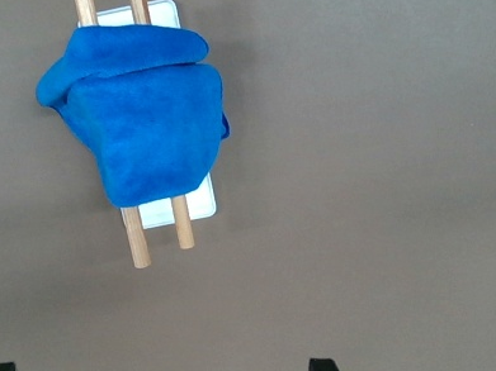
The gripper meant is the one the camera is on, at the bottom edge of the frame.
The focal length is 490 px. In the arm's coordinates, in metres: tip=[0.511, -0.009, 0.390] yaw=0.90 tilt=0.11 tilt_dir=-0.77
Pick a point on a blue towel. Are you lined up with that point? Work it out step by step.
Blue towel: at (132, 90)
Spot straight below the gripper: (189, 188)
Offset right in the image ≈ -0.044 m
Offset up in the image ≈ 0.090 m
Image right, in the arm's axes = (cos(yaw), sin(yaw)) = (cos(0.90), sin(0.90)) = (0.622, 0.783)
Image up, in the arm's axes = (-sin(yaw), cos(yaw)) = (-0.783, 0.622)
Move = offset right × image right + offset up × image up = -0.044 × (0.622, 0.783) + 0.090 × (-0.783, 0.622) = (-0.098, 0.022) m
Goal = tip + move = (0.511, -0.009) + (-0.098, 0.022) = (0.413, 0.013) m
Distance to move = √((-0.098)² + 0.022²) = 0.100 m
Lined up (within 0.02 m)? 0.100 ≥ 0.02, so no
